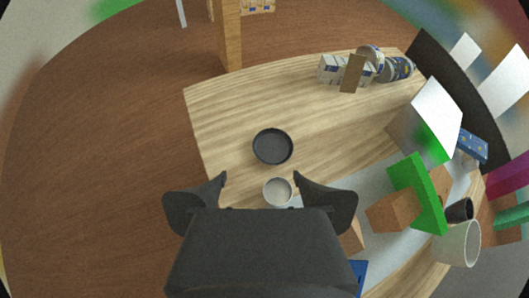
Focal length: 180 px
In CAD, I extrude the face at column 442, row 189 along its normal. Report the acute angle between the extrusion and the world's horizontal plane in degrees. ~89°
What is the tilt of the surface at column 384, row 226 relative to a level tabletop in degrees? ~90°
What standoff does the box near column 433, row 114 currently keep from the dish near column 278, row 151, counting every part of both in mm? ~218 millimetres
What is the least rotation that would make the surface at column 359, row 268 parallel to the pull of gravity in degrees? ~90°
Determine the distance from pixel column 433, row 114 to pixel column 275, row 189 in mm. ~344 millimetres
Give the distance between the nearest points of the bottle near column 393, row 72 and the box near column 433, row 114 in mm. ~49 millimetres
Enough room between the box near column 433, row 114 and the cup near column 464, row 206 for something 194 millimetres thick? No
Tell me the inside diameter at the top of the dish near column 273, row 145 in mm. ~64 millimetres
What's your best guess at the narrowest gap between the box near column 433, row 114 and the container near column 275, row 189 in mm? ~252 millimetres
